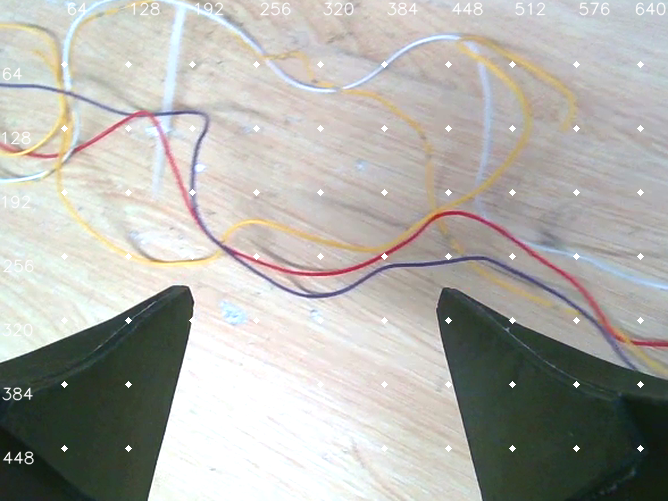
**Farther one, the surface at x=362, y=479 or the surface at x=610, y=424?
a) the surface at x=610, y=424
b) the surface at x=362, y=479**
b

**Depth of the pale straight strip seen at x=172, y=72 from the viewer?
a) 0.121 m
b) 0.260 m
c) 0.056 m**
b

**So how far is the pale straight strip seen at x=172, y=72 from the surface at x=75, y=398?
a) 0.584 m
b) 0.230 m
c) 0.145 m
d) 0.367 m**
b

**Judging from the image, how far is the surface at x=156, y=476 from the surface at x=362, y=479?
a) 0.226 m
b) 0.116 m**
b

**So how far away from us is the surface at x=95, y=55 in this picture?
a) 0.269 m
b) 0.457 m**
a

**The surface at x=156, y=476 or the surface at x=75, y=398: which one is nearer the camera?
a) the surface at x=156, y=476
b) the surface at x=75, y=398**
b

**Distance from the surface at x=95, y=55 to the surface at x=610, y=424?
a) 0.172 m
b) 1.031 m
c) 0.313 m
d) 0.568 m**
c

